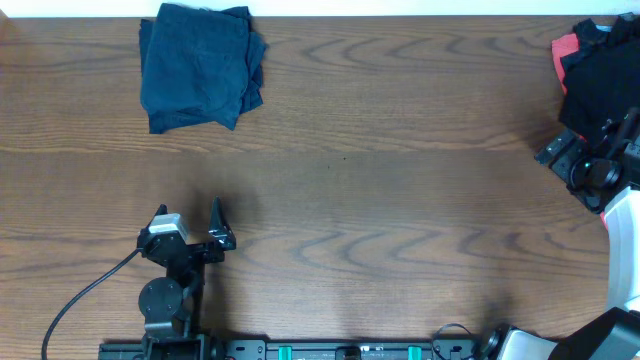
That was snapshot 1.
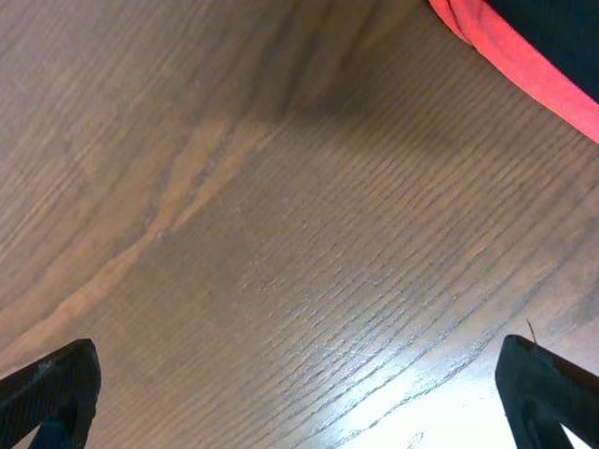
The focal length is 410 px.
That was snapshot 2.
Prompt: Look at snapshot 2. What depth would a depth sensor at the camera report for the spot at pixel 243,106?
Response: 24.3 centimeters

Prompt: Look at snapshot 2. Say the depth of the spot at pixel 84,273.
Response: 27.8 centimeters

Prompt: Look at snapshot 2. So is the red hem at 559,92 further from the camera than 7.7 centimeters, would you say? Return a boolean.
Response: true

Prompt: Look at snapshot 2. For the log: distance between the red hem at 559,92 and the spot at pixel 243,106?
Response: 16.5 centimeters

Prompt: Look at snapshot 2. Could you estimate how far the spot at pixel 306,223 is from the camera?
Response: 23.6 centimeters

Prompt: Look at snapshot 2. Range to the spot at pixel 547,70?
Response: 19.1 centimeters

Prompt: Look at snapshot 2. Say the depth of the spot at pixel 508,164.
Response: 20.7 centimeters

